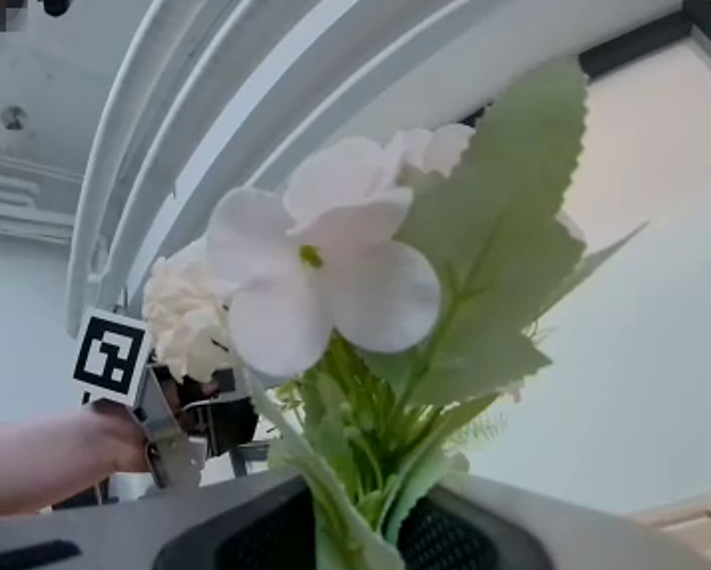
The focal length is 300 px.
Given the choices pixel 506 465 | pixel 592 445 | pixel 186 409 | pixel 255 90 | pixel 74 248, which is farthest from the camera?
pixel 74 248

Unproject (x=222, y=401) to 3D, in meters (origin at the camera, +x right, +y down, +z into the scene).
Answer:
(-0.111, 0.095, 0.224)

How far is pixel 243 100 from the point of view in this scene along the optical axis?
0.946 meters

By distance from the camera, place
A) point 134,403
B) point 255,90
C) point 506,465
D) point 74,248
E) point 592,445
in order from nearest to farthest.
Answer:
point 134,403 → point 592,445 → point 506,465 → point 255,90 → point 74,248

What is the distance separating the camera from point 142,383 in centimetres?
18.9

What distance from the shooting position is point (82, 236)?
114.4 centimetres

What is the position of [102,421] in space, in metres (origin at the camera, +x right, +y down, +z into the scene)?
(-0.203, 0.104, 0.182)

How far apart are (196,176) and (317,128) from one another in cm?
62.6

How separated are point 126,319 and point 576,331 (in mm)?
925

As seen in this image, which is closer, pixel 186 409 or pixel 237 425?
pixel 186 409

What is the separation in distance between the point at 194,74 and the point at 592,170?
1181 mm

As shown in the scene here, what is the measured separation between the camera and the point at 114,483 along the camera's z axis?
1639mm

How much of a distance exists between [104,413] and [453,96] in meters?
1.019

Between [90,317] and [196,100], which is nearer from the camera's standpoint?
[90,317]

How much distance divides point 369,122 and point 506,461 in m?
1.078

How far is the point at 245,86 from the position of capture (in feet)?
2.983

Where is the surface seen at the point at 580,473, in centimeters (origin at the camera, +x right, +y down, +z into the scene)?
(62.6, 50.1, 61.7)

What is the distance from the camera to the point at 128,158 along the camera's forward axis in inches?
80.68

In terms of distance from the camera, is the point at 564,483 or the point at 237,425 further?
the point at 564,483

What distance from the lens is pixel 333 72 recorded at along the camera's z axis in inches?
34.92

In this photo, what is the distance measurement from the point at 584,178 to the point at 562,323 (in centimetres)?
41.7

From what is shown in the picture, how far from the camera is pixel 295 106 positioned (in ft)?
3.193

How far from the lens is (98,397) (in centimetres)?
18.4
